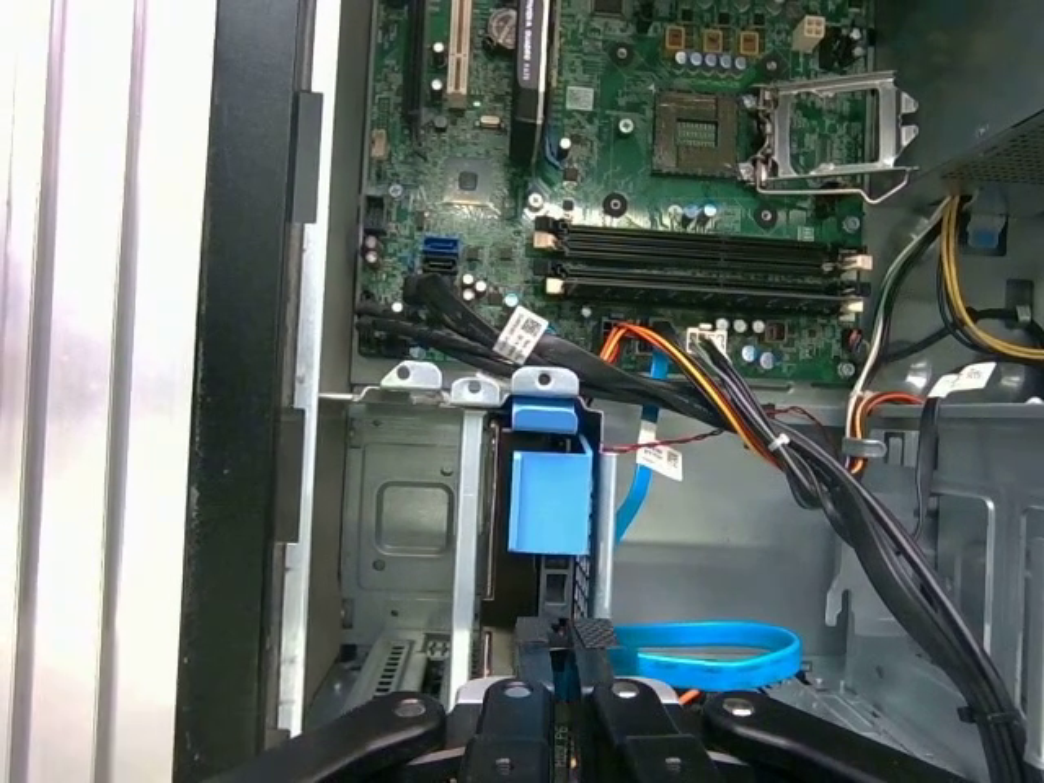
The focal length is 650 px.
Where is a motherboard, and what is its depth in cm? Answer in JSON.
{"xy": [563, 154], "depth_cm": 30.7}
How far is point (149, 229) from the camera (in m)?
0.320
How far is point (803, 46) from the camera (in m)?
0.315
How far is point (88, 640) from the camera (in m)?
0.315
